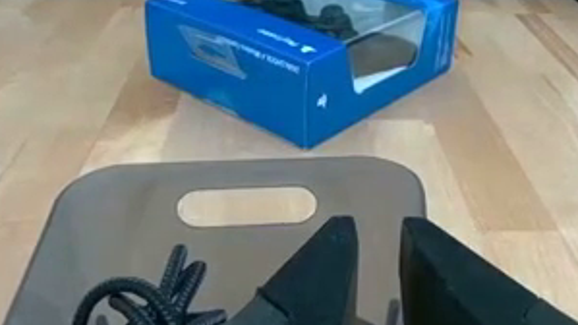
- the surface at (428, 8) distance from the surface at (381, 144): 125 millimeters
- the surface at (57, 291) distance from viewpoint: 221 millimeters
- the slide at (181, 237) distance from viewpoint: No slide visible
